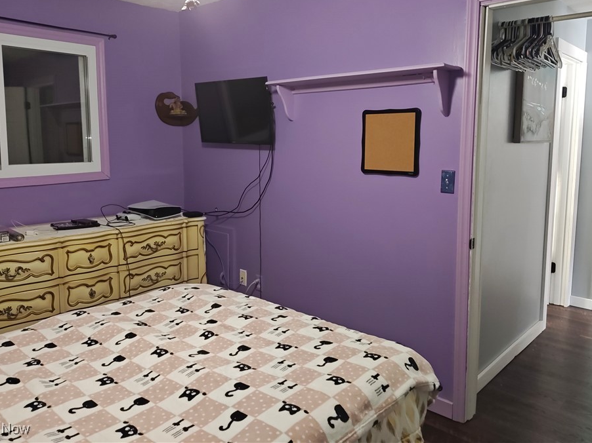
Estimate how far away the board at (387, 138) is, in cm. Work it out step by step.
Edges: (392, 109), (392, 175)
True size ≈ 36.1 cm
Apparent size = 175 − 109 = 66 px
Focal length ≈ 490 px
Distance = focal length × true size ÷ apparent size = 490 × 36.1 ÷ 66 = 268.0 cm
